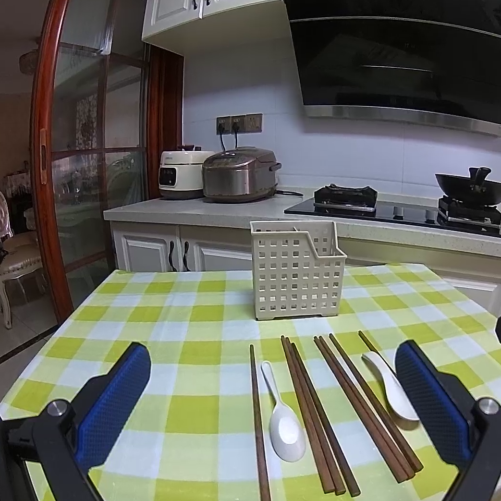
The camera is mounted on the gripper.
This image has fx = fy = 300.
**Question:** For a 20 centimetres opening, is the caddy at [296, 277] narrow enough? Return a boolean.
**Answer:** True

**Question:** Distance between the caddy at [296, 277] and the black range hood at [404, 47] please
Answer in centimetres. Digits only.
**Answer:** 100.4

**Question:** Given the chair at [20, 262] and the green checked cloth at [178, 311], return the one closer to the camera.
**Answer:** green checked cloth

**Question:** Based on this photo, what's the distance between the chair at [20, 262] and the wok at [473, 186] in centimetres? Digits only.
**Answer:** 258.5

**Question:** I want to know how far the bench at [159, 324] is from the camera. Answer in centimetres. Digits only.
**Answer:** 45.6

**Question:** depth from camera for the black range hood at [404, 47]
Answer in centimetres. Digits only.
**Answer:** 81.1

